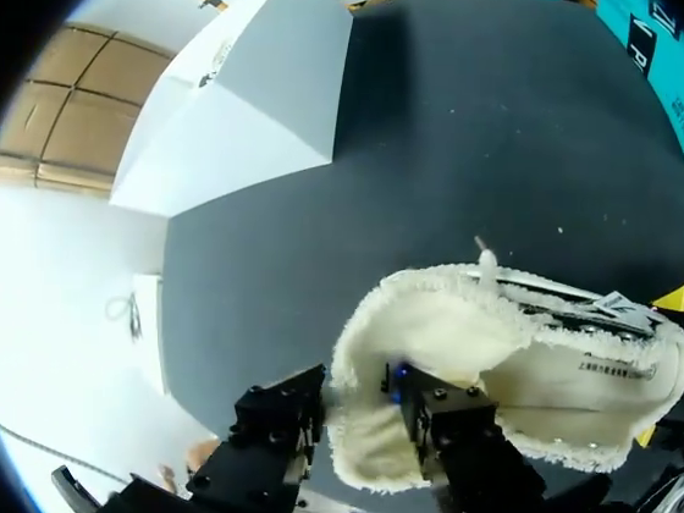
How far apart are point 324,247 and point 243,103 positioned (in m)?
0.139

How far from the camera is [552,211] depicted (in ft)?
0.456

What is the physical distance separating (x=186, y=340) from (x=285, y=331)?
9.25 inches

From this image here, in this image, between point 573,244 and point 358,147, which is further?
point 358,147

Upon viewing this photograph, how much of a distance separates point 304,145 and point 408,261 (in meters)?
0.127

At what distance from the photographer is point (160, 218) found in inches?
40.72

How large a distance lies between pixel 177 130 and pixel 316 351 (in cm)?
22.4

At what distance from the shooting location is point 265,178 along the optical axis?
27.3 cm

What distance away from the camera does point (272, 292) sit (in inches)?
10.03

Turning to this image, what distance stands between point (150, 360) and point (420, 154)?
46.04 inches

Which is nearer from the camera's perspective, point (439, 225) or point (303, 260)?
point (439, 225)

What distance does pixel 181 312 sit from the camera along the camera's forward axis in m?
0.363

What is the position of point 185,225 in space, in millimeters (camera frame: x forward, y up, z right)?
(381, 58, -268)

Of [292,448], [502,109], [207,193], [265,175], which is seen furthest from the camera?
[207,193]

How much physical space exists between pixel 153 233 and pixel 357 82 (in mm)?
1212

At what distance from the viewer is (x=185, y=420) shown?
3.626 ft

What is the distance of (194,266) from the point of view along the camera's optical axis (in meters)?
0.347

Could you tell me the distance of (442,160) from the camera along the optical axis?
0.187 meters

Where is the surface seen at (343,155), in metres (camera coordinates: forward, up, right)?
(0.234, 0.096, 0.001)

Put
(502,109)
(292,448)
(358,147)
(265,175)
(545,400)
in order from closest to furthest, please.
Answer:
(292,448)
(545,400)
(502,109)
(358,147)
(265,175)

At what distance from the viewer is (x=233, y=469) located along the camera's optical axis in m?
0.047

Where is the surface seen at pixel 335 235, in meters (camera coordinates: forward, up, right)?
(0.226, 0.019, -0.006)
